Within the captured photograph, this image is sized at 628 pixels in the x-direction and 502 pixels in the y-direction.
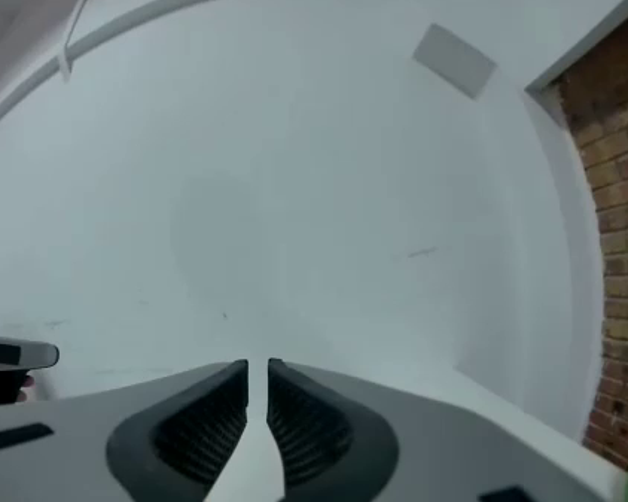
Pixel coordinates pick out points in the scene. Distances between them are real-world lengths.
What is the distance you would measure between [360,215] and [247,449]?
53.9cm

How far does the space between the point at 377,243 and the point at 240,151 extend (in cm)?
37.8

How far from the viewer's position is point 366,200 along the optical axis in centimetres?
51.2

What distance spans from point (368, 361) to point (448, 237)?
346mm

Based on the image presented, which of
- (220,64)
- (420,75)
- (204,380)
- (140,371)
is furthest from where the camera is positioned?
(420,75)

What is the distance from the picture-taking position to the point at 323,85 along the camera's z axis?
1.716 ft

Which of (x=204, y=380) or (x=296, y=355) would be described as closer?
(x=204, y=380)

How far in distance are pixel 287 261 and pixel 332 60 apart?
576 mm

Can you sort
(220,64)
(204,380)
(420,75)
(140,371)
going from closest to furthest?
1. (204,380)
2. (140,371)
3. (220,64)
4. (420,75)

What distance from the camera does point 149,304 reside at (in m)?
0.421

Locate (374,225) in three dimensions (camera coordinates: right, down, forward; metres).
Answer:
(0.136, -0.056, 0.509)

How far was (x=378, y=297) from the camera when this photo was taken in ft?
1.629

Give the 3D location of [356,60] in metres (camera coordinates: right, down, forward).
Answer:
(0.147, -0.543, 0.545)

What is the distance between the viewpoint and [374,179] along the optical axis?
0.518m

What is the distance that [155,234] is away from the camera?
436 mm

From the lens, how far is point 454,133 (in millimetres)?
565

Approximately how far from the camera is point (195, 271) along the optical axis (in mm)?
445

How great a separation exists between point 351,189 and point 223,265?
333 mm

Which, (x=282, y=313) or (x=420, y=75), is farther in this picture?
(x=420, y=75)

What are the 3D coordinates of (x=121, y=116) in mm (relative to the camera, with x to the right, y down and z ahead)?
(-530, -396, 434)

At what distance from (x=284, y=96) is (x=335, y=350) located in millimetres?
622

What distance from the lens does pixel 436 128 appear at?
557 millimetres

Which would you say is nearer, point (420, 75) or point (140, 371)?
point (140, 371)
